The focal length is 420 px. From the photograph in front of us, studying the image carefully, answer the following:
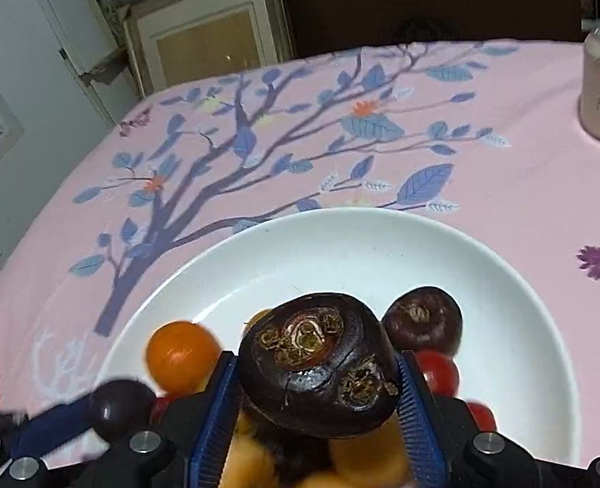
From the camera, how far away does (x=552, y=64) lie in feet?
1.157

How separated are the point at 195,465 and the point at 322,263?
7.76 inches

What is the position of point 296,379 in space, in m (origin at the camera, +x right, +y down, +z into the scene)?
(-0.001, 0.035, 0.105)

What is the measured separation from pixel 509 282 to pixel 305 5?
3.837ft

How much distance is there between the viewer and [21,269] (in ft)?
1.338

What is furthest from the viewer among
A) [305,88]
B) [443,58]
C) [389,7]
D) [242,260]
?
[389,7]

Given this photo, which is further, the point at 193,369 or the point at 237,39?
the point at 237,39

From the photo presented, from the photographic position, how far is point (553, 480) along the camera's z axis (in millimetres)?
65

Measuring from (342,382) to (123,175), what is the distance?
44.4 cm

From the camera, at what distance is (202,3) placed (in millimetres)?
1169

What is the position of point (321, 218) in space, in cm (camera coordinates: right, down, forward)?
(1.4, -1.6, 26.5)

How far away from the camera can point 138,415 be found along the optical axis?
15.6cm

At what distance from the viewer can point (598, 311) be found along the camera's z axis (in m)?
0.194

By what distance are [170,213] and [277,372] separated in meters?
0.301

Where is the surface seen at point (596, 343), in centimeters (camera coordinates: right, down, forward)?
(16.0, 5.3, 18.3)

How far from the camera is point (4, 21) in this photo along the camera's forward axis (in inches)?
38.28

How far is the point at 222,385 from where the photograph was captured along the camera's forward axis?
10.4 cm

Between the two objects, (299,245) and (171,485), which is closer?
(171,485)

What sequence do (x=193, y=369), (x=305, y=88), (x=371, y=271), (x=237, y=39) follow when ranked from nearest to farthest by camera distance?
(x=193, y=369) → (x=371, y=271) → (x=305, y=88) → (x=237, y=39)

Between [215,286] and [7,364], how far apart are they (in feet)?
0.779

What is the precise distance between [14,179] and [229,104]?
105.6 cm

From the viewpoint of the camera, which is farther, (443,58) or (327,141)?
(443,58)

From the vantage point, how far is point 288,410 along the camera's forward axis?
0.104 meters
